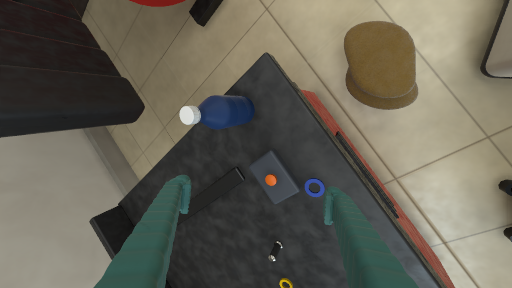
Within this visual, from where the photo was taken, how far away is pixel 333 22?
1.167m

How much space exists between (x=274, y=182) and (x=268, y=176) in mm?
21

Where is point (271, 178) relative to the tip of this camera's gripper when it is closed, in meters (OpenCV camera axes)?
(0.038, 0.010, 0.212)

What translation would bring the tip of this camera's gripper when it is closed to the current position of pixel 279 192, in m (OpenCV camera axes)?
(0.060, 0.050, 0.227)

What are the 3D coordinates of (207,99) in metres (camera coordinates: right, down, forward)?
(-0.102, -0.093, 0.415)

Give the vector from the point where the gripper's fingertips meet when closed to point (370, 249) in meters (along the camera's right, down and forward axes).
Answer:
(0.067, -0.015, -0.175)

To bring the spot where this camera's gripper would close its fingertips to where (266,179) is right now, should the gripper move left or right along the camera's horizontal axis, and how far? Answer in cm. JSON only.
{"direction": "right", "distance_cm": 2.6}

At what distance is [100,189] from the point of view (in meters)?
1.992

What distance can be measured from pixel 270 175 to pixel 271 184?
2.4 cm

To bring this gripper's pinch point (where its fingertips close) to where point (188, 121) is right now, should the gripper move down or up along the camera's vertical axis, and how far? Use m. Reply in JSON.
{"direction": "up", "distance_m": 0.119}

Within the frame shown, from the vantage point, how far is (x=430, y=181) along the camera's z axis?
1126 millimetres

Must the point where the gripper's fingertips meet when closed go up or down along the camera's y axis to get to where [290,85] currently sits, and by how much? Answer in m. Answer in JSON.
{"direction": "up", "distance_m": 0.222}

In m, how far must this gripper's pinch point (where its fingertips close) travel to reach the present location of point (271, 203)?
0.304

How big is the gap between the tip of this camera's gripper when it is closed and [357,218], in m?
0.147

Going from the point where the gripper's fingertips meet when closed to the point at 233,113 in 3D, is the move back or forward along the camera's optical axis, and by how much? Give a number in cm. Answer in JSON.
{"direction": "forward", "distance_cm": 14.3}

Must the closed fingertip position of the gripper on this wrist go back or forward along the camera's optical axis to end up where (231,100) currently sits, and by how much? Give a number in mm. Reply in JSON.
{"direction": "forward", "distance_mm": 151}

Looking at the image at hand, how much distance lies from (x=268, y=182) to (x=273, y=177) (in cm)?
2.0

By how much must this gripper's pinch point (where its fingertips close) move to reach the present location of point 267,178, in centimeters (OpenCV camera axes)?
(2.8, 1.1, 21.7)

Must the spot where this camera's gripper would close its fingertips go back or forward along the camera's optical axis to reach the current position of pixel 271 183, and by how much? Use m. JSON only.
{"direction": "forward", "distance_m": 0.215}

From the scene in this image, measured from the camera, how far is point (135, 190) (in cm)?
84.1
